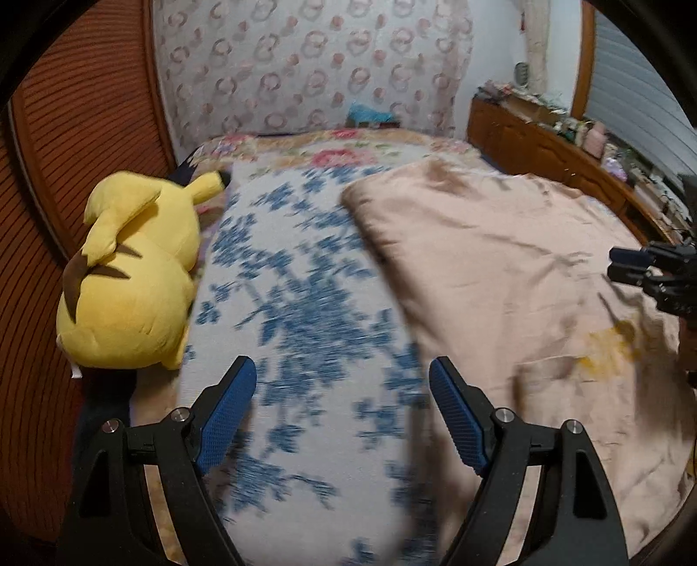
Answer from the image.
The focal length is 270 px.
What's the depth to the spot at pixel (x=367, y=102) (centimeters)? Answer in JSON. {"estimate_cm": 156.8}
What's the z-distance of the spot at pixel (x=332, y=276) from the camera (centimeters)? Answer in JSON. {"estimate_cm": 17.9}
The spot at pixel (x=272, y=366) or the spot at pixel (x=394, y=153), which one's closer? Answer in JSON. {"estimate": "spot at pixel (x=272, y=366)"}
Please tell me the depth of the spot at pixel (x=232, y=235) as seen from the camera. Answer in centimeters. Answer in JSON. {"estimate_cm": 20.8}
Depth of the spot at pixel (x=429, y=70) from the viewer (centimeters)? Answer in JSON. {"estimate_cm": 137.0}
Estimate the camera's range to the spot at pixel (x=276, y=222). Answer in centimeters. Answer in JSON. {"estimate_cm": 22.0}
